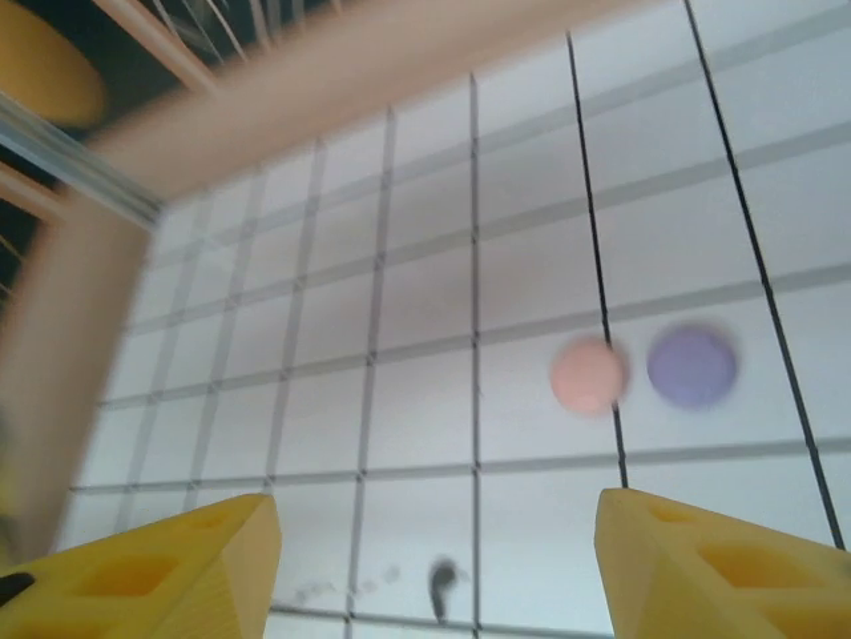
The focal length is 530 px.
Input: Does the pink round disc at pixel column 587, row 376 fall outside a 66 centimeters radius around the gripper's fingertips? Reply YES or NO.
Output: NO
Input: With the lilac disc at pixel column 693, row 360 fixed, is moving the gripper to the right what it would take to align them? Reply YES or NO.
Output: YES
